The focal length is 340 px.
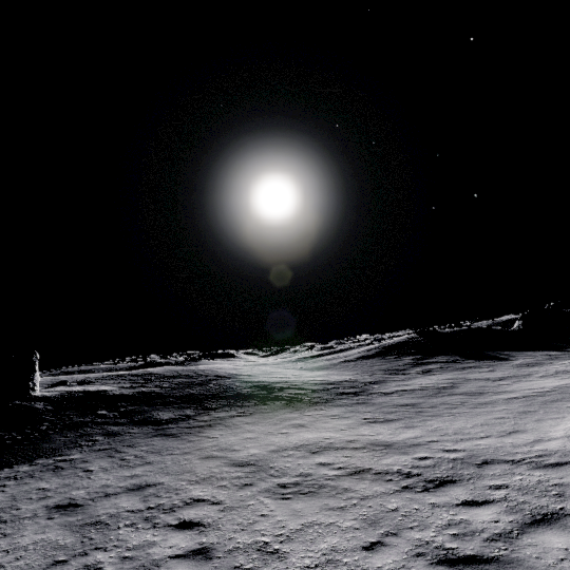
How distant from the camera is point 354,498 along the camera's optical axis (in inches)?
282

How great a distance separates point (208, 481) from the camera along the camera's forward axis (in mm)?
9055

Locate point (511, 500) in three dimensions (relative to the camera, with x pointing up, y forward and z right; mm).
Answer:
(-4079, 6182, 4216)

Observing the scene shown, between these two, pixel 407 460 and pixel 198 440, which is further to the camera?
pixel 198 440

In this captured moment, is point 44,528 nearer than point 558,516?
No

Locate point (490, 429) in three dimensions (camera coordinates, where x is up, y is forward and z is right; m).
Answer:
(-4.60, 10.47, 6.42)

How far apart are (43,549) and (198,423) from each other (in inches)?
358

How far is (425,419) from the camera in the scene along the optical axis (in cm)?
1265

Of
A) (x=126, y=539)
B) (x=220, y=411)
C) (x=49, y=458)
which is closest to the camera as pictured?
(x=126, y=539)

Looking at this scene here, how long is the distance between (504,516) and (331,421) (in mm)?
8451

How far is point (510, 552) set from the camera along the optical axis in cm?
473

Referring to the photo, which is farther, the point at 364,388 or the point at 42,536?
the point at 364,388

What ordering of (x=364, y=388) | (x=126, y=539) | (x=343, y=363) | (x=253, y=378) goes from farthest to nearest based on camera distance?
(x=343, y=363)
(x=253, y=378)
(x=364, y=388)
(x=126, y=539)

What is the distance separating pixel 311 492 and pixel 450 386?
13.2m

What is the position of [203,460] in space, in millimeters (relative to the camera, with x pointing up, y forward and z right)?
(-5858, 10799, -2690)

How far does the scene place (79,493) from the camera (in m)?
9.20

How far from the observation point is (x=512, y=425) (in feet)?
34.3

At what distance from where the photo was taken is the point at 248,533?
20.6 ft

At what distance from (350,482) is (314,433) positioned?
457cm

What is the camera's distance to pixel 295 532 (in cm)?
612

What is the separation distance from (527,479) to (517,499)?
0.92m

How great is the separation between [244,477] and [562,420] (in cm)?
968

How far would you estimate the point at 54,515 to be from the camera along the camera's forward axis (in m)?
8.03
